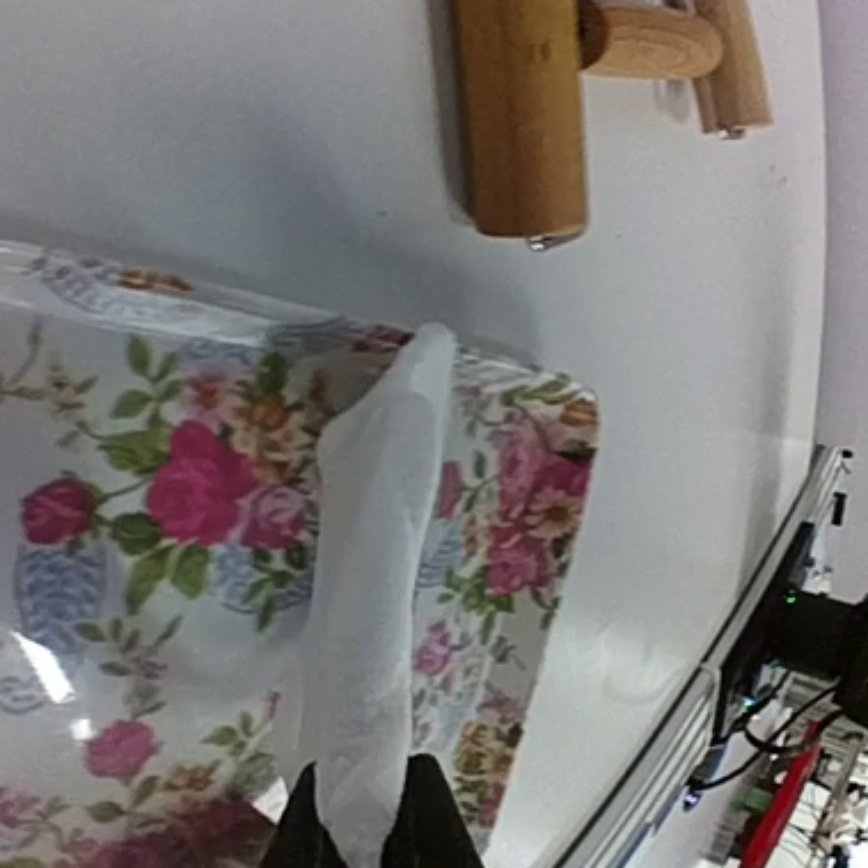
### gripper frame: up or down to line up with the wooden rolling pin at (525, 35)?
It's up.

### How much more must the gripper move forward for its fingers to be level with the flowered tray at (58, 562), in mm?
Something like 40 millimeters.

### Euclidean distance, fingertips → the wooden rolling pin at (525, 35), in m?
Estimated at 0.157 meters.

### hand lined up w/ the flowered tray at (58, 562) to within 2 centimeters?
No.

